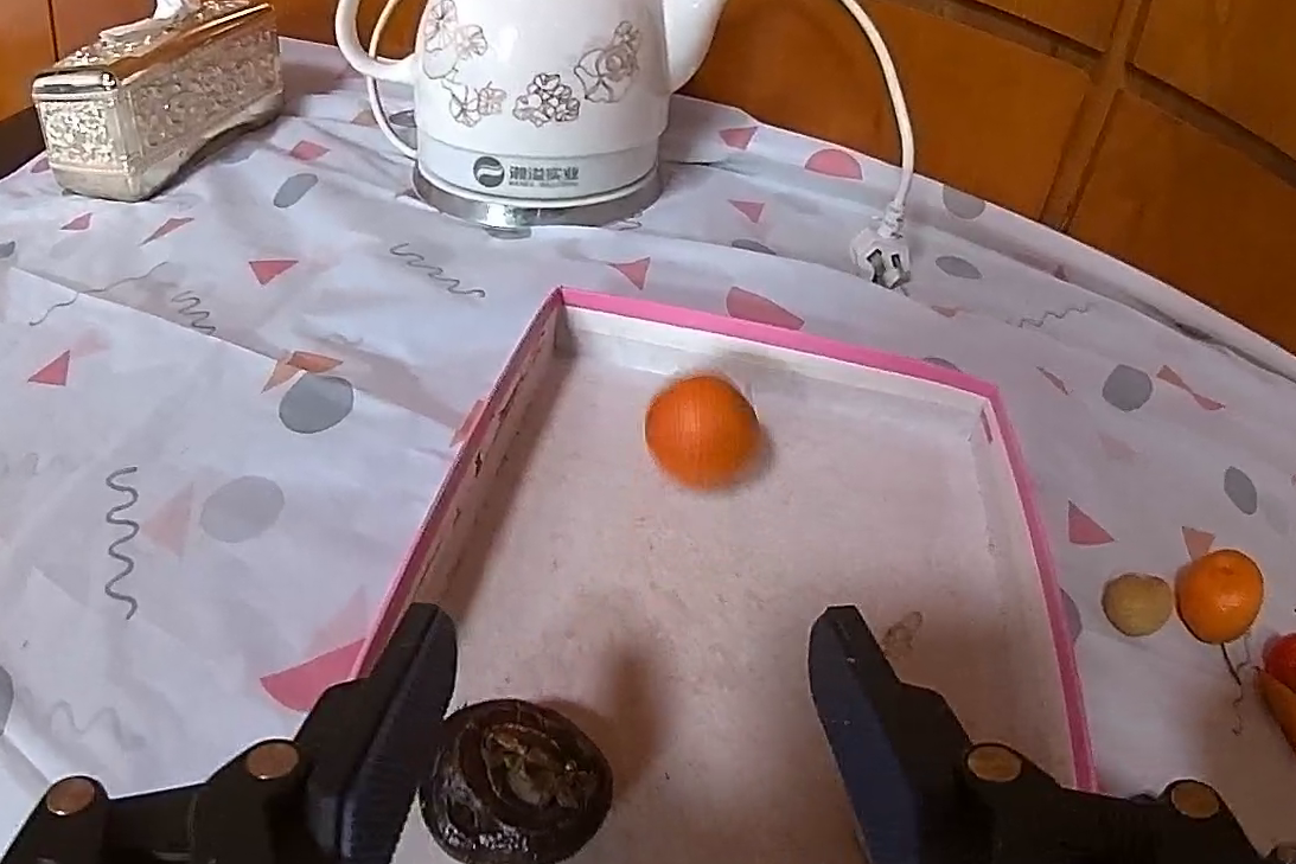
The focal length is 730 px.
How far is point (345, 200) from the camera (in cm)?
37.8
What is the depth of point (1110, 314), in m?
0.399
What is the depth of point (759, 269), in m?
0.337
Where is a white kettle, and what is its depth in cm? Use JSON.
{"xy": [547, 64], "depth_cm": 32.6}
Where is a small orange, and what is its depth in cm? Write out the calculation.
Location: (704, 434)
Edge pixels: (671, 385), (733, 479)
Apparent size = √((733 - 671)² + (479 - 385)²) = 113 px
True size ≈ 3.6 cm
Distance from the camera = focal length × true size / apparent size = 730 × 3.6 / 113 = 23.3 cm
